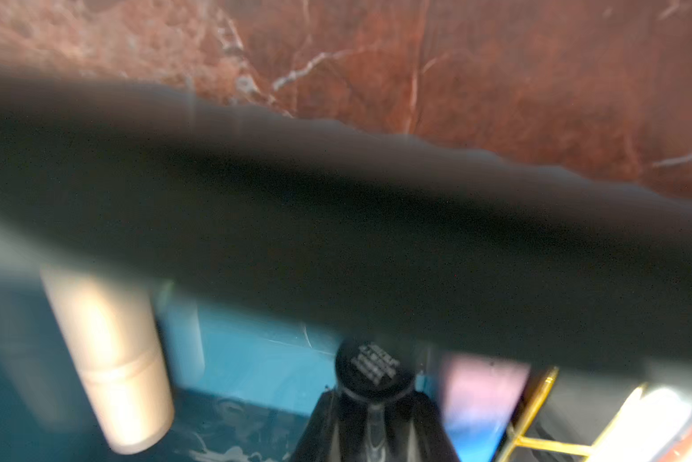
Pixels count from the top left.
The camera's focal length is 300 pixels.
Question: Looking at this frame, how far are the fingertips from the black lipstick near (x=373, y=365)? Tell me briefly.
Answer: The fingertips are 1.1 inches from the black lipstick near (x=373, y=365).

